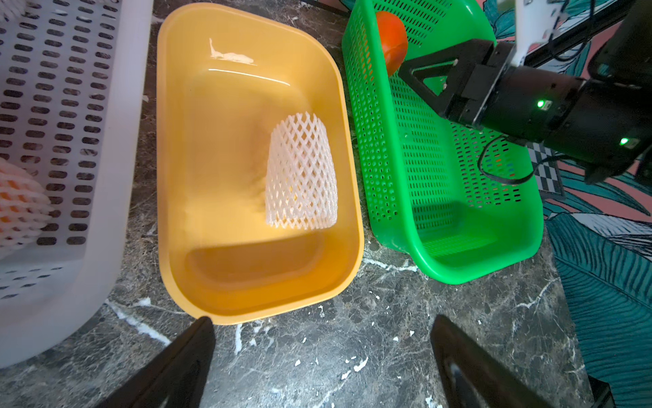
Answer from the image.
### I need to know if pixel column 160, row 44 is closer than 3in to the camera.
no

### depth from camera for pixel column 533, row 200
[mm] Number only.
320

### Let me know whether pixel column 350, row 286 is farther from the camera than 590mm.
no

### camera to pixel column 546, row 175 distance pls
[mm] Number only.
492

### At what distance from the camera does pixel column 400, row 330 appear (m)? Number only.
0.297

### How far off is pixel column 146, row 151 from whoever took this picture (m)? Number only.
0.210

